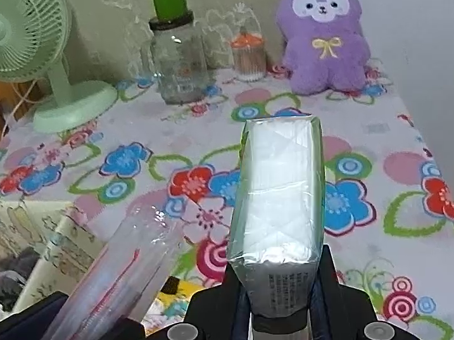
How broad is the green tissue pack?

It measures about 0.9 inches.

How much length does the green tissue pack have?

About 2.5 inches, I think.

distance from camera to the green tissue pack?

The green tissue pack sits about 4.0 inches away.

